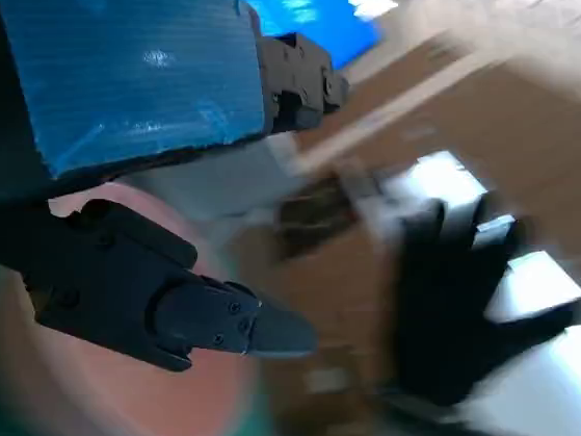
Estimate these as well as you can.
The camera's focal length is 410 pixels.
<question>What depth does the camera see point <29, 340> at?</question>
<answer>approximately 7.9 inches</answer>
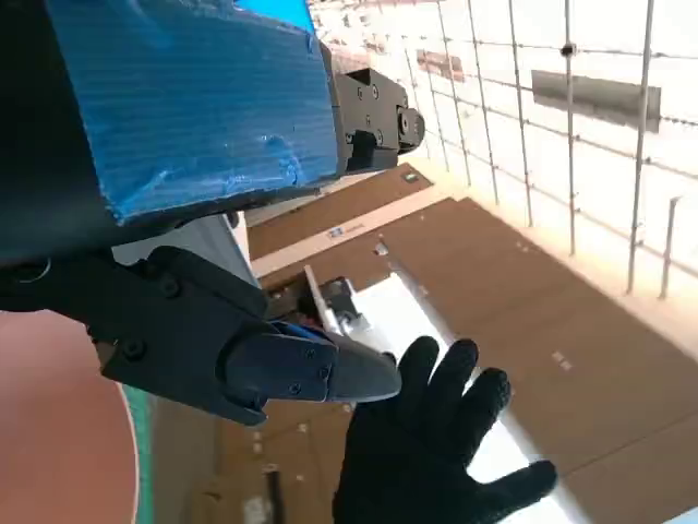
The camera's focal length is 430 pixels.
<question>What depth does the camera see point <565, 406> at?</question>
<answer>approximately 92.0 inches</answer>
